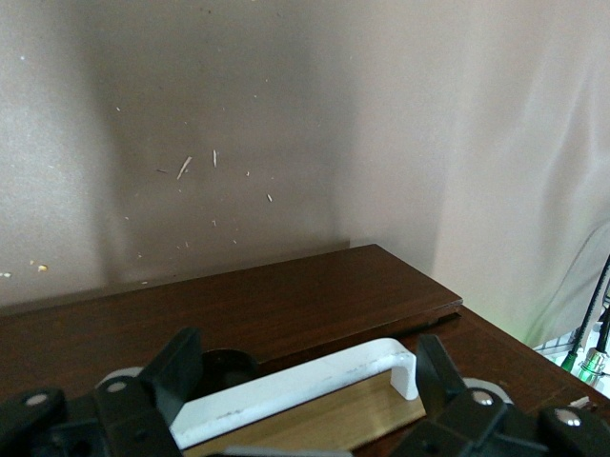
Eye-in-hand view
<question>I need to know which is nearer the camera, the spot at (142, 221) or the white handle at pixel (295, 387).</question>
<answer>the white handle at pixel (295, 387)</answer>
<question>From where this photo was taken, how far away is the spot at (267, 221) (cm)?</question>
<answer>28.7 cm</answer>
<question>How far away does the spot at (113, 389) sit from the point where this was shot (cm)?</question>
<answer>11.2 cm</answer>
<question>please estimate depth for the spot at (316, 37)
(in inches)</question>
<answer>10.1 in</answer>
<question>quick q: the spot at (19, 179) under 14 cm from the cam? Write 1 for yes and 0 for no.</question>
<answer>0</answer>
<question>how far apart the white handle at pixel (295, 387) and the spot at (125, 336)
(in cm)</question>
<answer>11.3 cm</answer>
